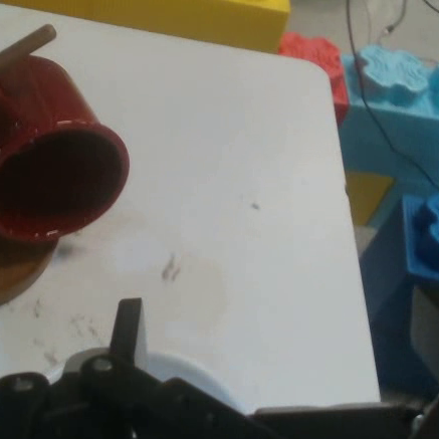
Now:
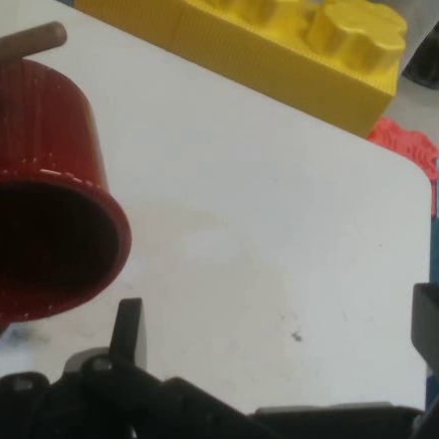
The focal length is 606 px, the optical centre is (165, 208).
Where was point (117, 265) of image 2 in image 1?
[122, 178]
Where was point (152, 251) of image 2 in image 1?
[136, 175]
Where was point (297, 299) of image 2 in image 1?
[249, 181]
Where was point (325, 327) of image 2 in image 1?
[273, 195]
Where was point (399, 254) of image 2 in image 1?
[314, 132]
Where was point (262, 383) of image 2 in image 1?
[238, 240]
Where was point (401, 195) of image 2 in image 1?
[307, 89]
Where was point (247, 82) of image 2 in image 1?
[165, 31]
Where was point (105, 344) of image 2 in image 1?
[124, 242]
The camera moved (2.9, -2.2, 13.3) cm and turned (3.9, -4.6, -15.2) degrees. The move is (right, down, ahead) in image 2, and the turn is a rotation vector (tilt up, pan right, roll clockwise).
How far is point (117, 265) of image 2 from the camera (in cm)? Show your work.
Match in image 1: (122, 178)
Lens distortion: small
With the camera's turn undone = (122, 178) rotated by (-3.9, 4.6, 15.2) degrees = (174, 215)
Shift in x = 174 - 117 = 57 px
Pixels from centre = 174 - 165 = 9 px
Depth = (focal length * move right - pixels from centre * move ahead) / shift = (606 * 2.9 - 9 * 13.3) / 57 = (1757.4 - 119.7) / 57 = 1637.7 / 57 = 28.7 cm
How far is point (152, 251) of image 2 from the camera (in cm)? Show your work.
Match in image 1: (136, 175)
Lens distortion: small
With the camera's turn undone = (136, 175) rotated by (-3.9, 4.6, 15.2) degrees = (188, 216)
Shift in x = 188 - 152 = 36 px
Pixels from centre = 188 - 165 = 23 px
Depth = (focal length * move right - pixels from centre * move ahead) / shift = (606 * 2.9 - 23 * 13.3) / 36 = (1757.4 - 305.9) / 36 = 1451.5 / 36 = 40.3 cm
